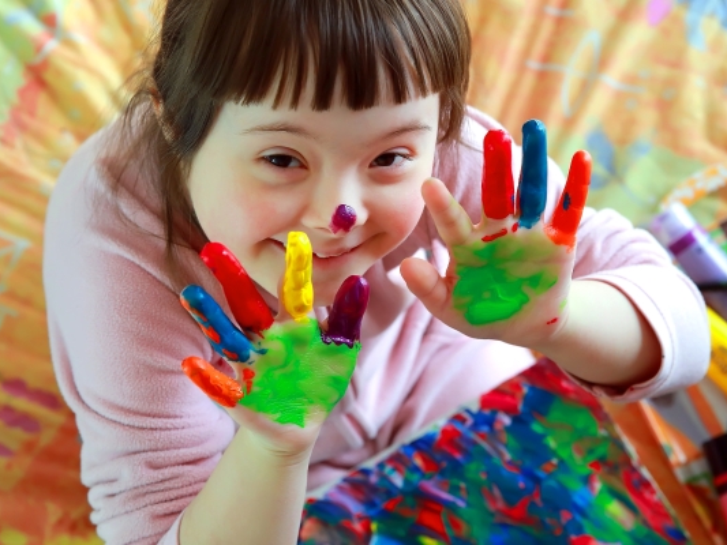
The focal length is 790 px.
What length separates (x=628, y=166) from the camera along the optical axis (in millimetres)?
1170

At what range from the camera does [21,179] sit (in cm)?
105

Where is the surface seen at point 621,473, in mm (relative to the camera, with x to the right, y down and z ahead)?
(283, 221, 876)

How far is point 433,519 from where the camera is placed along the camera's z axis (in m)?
0.84

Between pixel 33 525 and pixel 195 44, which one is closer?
pixel 195 44

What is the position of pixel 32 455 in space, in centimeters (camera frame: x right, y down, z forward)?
(-39, 21, 91)

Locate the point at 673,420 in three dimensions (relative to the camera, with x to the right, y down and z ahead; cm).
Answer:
(38, 18, 99)

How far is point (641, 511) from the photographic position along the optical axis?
855mm

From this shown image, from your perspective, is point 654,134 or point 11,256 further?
point 654,134

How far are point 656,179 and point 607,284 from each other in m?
0.47

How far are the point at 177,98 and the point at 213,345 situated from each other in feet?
0.65

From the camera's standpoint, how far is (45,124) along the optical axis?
1094mm

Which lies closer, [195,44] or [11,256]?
[195,44]

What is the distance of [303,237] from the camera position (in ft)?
1.57

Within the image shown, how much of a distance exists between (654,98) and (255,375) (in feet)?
3.07

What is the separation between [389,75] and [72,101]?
74 cm

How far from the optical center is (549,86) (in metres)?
1.21

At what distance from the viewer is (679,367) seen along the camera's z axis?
2.58 ft

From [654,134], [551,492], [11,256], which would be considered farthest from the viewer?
[654,134]

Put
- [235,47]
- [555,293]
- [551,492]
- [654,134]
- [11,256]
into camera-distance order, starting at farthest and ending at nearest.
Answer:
[654,134] → [11,256] → [551,492] → [555,293] → [235,47]

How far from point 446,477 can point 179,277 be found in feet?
1.23

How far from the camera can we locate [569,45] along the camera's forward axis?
1.23 meters

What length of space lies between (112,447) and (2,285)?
39cm
